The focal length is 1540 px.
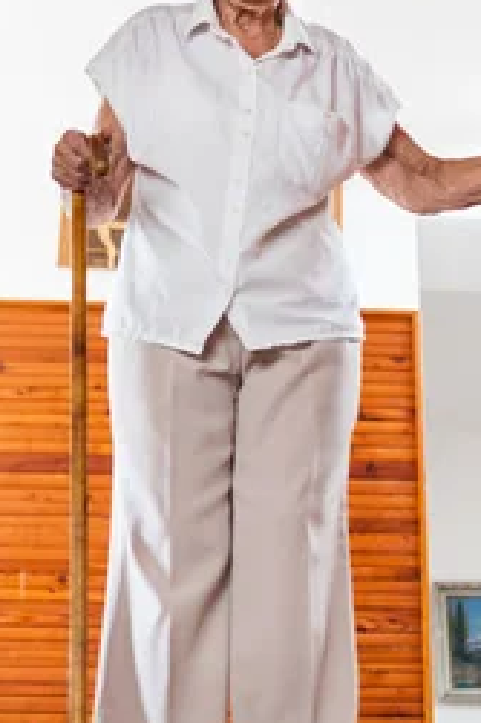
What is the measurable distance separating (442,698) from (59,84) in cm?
368

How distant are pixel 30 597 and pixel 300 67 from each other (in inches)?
115

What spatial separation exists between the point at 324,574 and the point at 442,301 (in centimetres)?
515

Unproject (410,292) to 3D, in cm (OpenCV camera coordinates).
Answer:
(62, -25, 562)

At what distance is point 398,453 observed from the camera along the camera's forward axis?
5.32 m

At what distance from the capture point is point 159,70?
246 centimetres

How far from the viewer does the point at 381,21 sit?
5545 mm

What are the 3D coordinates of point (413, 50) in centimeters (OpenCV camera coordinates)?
(63, -112, 568)

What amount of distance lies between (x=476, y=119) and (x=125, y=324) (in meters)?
3.93

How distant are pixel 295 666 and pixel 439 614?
5757 mm

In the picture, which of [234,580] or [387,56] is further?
[387,56]

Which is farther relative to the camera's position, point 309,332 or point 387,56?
point 387,56

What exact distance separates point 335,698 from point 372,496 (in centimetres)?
304

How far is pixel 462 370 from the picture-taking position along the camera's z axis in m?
7.88

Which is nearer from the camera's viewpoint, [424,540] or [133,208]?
[133,208]

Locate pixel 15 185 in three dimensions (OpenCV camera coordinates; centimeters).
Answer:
(-87, -67, 601)

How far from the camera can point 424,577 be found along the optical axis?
5.12 m

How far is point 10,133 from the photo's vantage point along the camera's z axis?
5.96 m

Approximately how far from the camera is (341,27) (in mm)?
5572

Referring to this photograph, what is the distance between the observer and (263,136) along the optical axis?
241 cm

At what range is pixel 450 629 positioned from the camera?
7.78 m
